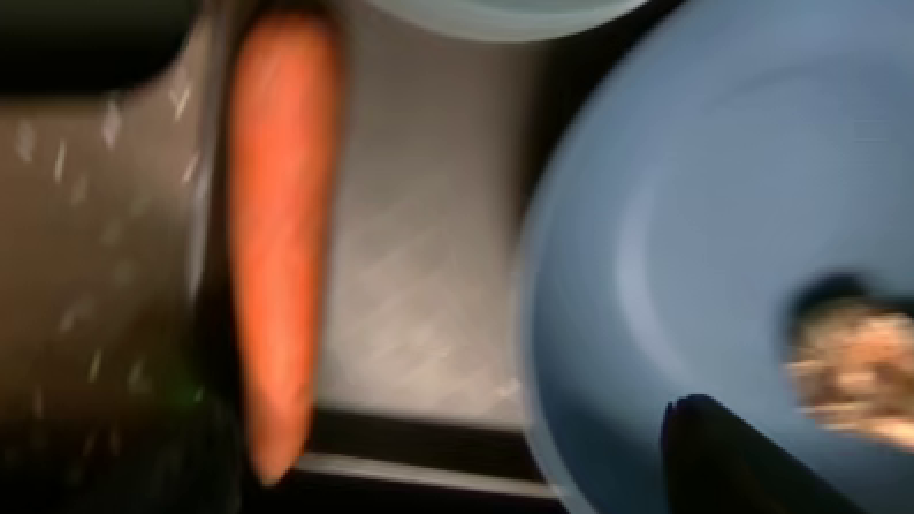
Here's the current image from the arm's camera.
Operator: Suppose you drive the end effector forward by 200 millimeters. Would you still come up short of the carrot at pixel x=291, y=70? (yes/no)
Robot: No.
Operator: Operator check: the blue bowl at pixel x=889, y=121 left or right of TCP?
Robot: Right.
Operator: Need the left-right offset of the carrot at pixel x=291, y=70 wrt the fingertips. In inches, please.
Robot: Left: 1.7 inches.
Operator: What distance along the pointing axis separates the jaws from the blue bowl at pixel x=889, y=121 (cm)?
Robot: Around 14.6 centimeters.
